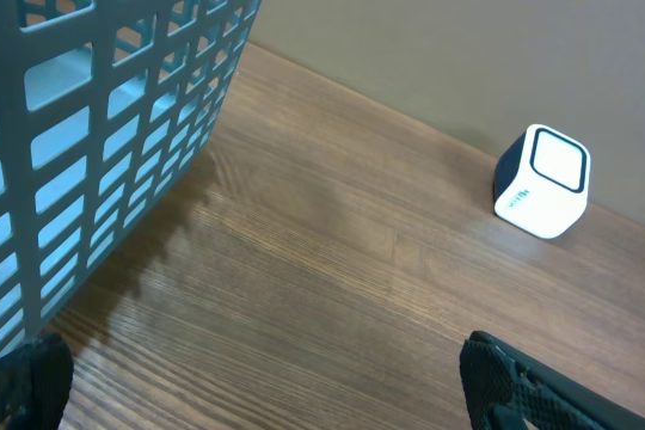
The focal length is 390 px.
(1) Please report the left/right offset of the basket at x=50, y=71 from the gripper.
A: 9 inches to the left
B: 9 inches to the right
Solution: A: 9 inches to the left
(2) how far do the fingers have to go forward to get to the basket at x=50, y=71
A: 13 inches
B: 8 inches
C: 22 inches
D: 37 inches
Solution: A: 13 inches
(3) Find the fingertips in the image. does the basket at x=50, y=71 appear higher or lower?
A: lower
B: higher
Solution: B: higher
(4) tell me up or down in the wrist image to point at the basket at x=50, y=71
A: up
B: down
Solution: A: up
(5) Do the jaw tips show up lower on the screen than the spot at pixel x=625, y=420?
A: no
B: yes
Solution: A: no
